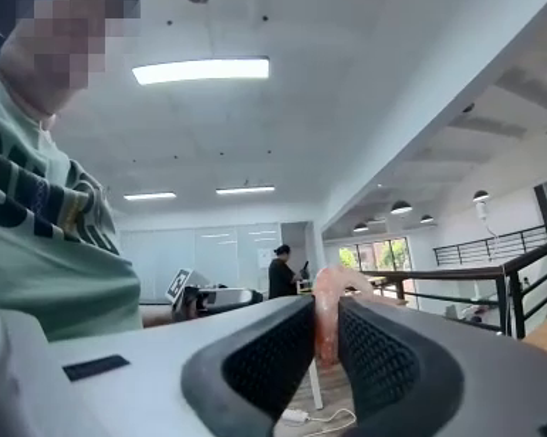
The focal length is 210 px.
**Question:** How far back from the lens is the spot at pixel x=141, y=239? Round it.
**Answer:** 564 centimeters

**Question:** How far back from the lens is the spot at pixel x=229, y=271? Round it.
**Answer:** 536 centimeters

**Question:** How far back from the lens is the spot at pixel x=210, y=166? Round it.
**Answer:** 531 centimeters

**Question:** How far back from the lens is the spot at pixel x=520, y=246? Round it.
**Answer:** 379 centimeters

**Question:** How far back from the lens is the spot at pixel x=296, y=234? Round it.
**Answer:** 582 centimeters

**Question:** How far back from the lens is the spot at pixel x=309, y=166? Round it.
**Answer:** 545 centimeters

